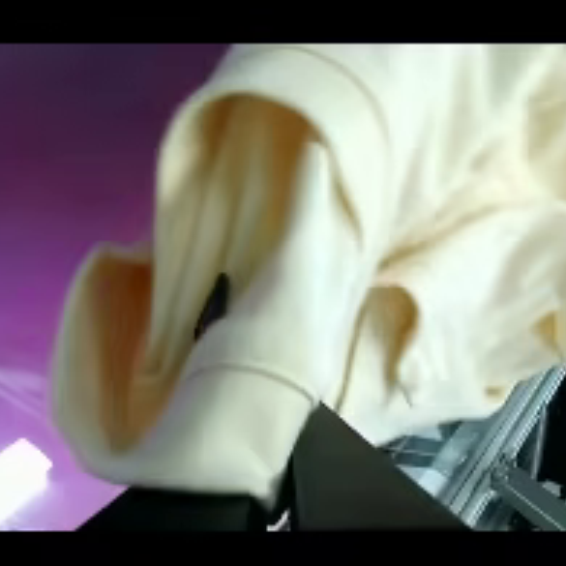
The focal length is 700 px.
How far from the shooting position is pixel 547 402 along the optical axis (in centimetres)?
71.1

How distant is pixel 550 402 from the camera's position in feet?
2.355

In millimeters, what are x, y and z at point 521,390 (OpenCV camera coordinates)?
(232, 105, 681)

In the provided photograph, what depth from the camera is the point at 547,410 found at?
71.8 centimetres

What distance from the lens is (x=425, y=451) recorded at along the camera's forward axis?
49.6 cm

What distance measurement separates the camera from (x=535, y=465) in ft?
2.463

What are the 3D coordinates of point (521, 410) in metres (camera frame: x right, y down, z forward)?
(0.232, 0.125, 0.680)

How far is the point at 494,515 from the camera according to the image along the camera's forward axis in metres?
0.730

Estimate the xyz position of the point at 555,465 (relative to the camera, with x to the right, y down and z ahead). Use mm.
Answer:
(298, 200, 760)

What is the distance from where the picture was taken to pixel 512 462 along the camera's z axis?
639 mm

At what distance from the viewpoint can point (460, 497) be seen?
599mm

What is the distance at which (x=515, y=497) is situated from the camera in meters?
0.596

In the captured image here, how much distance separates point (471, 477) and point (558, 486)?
21.3 centimetres
